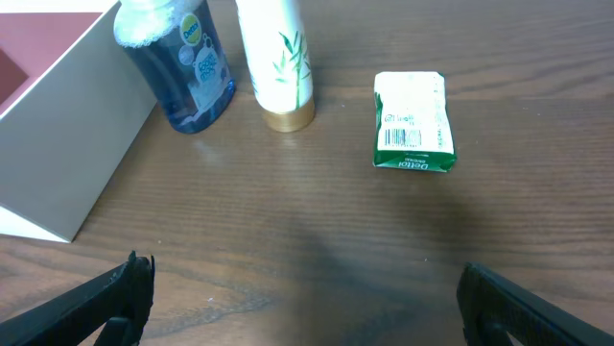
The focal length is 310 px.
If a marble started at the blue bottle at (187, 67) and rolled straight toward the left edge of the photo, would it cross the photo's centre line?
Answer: No.
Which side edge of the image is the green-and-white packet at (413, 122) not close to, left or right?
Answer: Left.
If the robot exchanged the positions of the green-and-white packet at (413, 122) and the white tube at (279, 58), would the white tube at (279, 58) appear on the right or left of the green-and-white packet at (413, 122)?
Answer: Right.
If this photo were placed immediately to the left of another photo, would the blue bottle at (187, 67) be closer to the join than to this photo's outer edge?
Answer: No.
